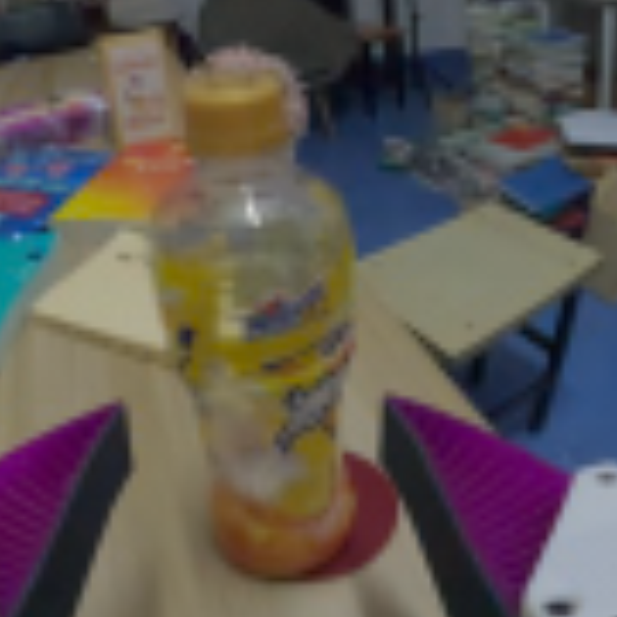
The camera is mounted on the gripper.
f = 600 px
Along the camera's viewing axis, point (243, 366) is 0.165 m out.
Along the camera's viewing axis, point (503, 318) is 1.012 m out.
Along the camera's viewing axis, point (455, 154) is 2.198 m out.
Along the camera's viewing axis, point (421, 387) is 0.339 m out.
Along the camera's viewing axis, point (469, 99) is 2.445 m out.
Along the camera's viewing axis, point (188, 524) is 0.274 m out.
